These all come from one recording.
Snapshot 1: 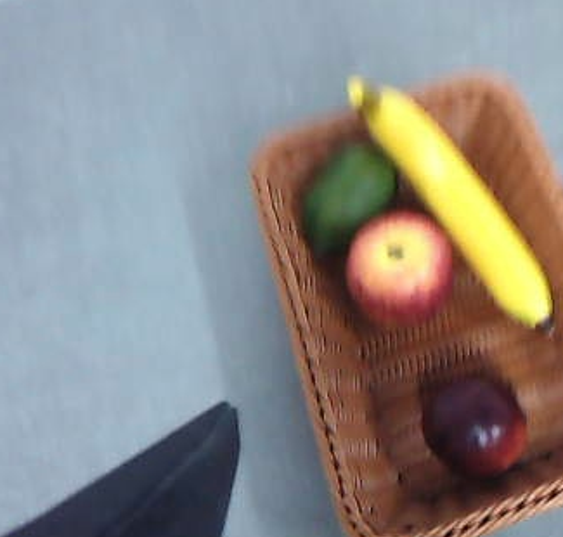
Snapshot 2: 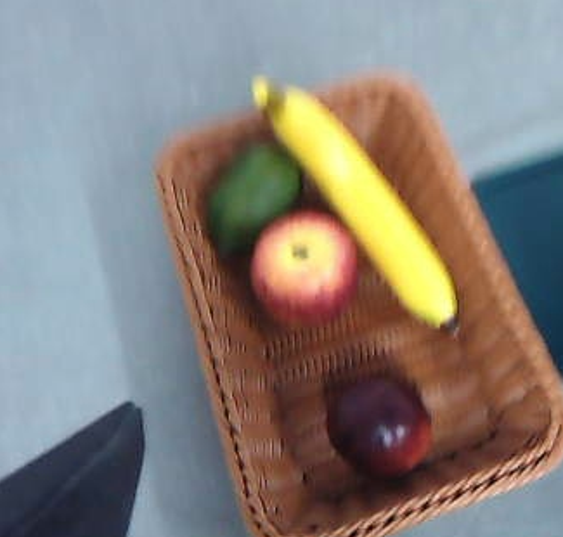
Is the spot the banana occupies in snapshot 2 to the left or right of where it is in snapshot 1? Left
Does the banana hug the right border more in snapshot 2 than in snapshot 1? No
